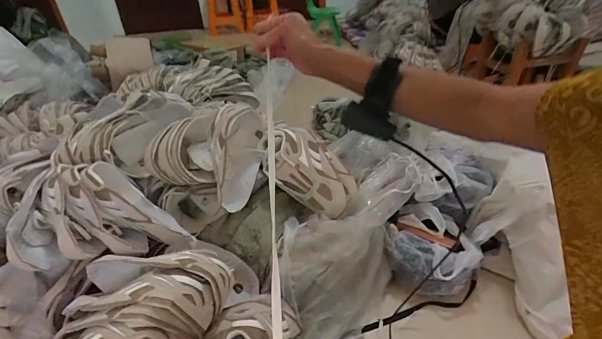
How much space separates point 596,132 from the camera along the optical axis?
0.866 feet

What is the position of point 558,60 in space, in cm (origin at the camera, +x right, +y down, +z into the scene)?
(107.7, -45.5, 138.1)

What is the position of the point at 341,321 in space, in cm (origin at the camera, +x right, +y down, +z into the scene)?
(9.2, 34.4, 74.7)

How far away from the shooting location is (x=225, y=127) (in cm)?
73.2

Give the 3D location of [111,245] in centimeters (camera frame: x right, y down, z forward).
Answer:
(-35.8, 14.4, 62.3)

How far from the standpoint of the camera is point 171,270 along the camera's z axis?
580 millimetres

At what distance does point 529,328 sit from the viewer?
72.0 centimetres

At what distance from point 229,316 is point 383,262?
0.394 metres

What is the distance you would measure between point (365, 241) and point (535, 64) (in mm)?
1143

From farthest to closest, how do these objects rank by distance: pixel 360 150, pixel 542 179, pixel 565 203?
1. pixel 360 150
2. pixel 542 179
3. pixel 565 203

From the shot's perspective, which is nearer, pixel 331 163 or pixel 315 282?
pixel 315 282

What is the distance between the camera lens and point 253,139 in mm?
841

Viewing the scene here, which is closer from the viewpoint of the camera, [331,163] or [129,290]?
[129,290]

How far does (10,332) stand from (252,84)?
5.116 ft

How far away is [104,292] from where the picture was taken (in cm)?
62.4

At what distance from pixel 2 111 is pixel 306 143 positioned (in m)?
1.140

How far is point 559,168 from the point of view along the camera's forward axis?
0.290m

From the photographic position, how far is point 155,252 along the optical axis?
724 mm

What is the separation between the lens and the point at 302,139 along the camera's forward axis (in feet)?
2.676

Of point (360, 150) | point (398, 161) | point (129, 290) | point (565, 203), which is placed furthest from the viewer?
point (360, 150)

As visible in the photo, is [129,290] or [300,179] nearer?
[129,290]

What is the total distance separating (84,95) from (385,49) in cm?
163.0

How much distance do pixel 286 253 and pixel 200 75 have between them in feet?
2.851
